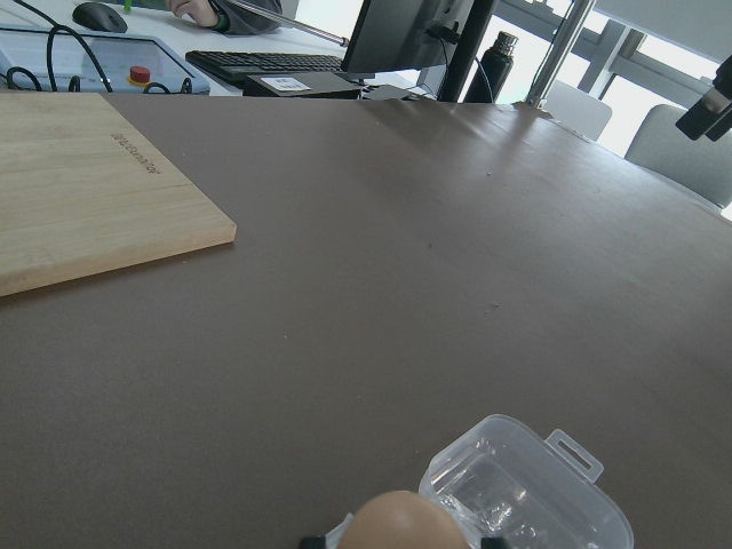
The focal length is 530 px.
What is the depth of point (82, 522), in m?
0.234
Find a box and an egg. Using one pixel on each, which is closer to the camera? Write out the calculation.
Box: pixel (517, 488), depth: about 32.3 cm
Egg: pixel (397, 519), depth: about 16.2 cm
Comparison: 16.2 < 32.3
Answer: egg
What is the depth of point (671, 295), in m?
0.637
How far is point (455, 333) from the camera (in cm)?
43.5
